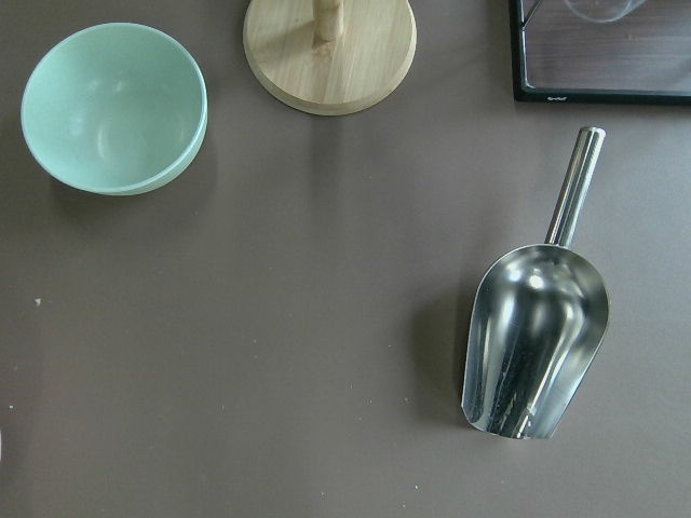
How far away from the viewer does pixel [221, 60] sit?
about 43.5 cm
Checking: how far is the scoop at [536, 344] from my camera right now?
about 37.3 cm
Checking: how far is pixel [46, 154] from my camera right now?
about 36.4 cm
